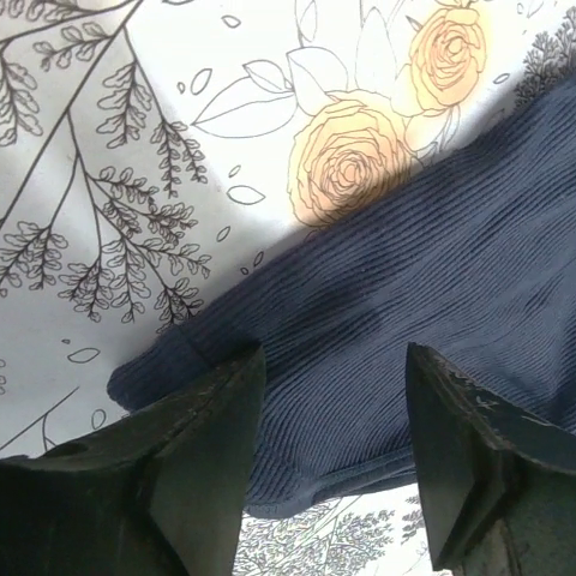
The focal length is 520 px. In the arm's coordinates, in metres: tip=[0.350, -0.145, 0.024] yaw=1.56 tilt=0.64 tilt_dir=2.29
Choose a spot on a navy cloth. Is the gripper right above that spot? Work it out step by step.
Navy cloth: at (509, 264)
Going straight down, the gripper lands at: (323, 352)
Error right in the image ≈ 0.072 m
Error up in the image ≈ 0.013 m
Image right, in the arm's axes = (cos(yaw), sin(yaw)) = (cos(1.56), sin(1.56)) = (0.011, 1.000)
Image up, in the arm's axes = (-sin(yaw), cos(yaw)) = (-1.000, 0.011)
Move = error right × image right + error up × image up = 0.072 × (0.011, 1.000) + 0.013 × (-1.000, 0.011) = (-0.012, 0.072) m
New position = tip + move = (0.350, -0.145) + (-0.012, 0.072) = (0.338, -0.073) m
Distance to move = √((-0.012)² + 0.072²) = 0.073 m
Lined up (within 0.02 m)? 0.073 ≥ 0.02, so no
